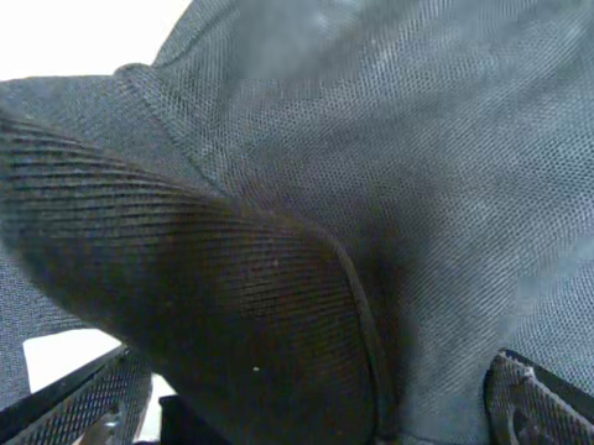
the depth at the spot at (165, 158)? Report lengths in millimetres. Approx. 111 mm.
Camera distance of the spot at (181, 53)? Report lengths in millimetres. Approx. 112 mm.
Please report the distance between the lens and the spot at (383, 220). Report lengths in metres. Approx. 0.102 m.
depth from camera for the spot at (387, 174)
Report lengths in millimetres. Approx. 103 mm.
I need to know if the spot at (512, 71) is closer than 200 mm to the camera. Yes.
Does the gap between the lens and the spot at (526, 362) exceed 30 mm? Yes.
